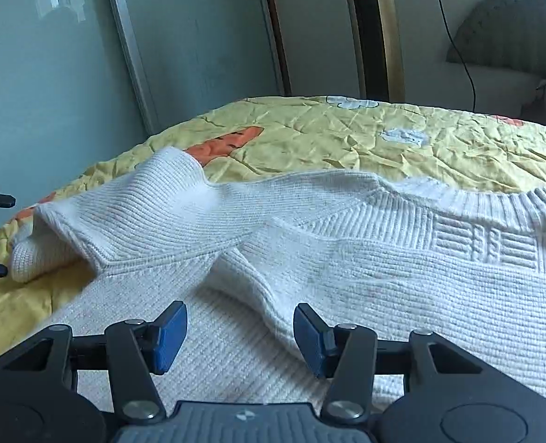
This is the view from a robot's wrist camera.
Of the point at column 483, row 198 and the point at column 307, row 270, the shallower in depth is the point at column 307, row 270.
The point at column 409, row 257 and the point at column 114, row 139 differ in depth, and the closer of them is the point at column 409, row 257.
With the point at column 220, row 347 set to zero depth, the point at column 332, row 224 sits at 68 mm.
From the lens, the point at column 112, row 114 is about 876 mm away.
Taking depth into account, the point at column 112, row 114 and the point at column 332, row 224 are 844 mm apart.
